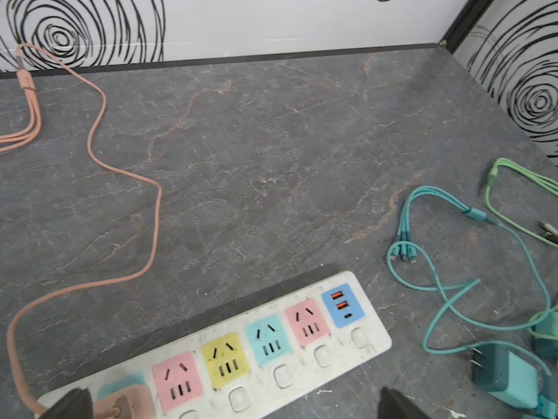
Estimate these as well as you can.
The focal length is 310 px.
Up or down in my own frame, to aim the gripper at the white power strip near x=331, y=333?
down

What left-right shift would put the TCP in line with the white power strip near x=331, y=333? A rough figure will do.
right by 9 cm

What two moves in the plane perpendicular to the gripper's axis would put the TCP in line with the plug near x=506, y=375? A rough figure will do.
right by 26 cm, then down by 17 cm

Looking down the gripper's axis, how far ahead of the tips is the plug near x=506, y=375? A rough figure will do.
14 cm

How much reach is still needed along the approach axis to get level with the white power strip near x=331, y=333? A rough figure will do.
15 cm

